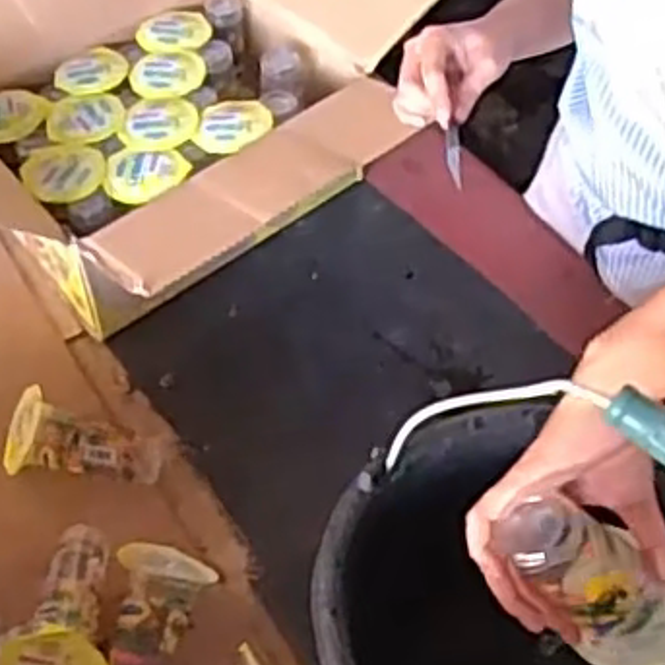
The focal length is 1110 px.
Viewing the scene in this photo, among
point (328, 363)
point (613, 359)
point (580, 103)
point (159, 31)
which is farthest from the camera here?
point (159, 31)

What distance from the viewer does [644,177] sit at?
85.7 centimetres

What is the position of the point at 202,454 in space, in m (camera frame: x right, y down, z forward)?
(-0.110, 0.103, 0.940)

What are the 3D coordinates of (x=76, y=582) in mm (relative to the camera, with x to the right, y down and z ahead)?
(-188, 184, 810)

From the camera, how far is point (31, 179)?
97.1cm

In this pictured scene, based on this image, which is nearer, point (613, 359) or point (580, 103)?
point (613, 359)

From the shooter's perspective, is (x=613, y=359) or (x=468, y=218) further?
(x=468, y=218)

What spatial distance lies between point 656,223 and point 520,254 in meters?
0.198

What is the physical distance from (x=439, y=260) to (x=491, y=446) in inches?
15.42

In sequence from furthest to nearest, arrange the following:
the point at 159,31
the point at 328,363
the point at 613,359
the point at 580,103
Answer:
the point at 159,31
the point at 328,363
the point at 580,103
the point at 613,359

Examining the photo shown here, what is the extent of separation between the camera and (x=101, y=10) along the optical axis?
3.594 ft

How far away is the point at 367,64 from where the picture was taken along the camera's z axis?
3.420 feet

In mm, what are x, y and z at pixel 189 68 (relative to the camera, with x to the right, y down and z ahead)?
(-140, -258, 1067)

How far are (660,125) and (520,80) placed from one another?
2.693ft

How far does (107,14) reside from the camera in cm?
109.7

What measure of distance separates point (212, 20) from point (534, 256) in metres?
0.408

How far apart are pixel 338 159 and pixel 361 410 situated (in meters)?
0.216

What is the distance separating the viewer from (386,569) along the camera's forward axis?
841mm

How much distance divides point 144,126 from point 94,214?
4.37 inches

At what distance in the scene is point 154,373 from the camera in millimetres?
995

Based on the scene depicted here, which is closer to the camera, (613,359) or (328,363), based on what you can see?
(613,359)

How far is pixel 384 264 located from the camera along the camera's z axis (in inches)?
41.81

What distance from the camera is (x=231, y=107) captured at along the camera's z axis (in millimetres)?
1032
